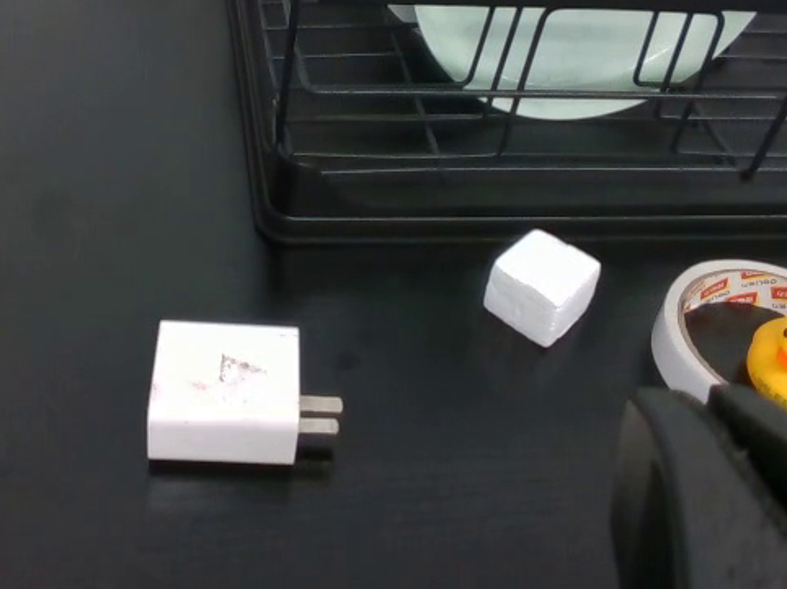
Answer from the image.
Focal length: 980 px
- Does the white plug adapter stretch wider than 4 cm? (yes/no)
- yes
- closest to cam between the white cube and the white plug adapter?
- the white plug adapter
- Say the depth of the tape roll.
- ~44.0 cm
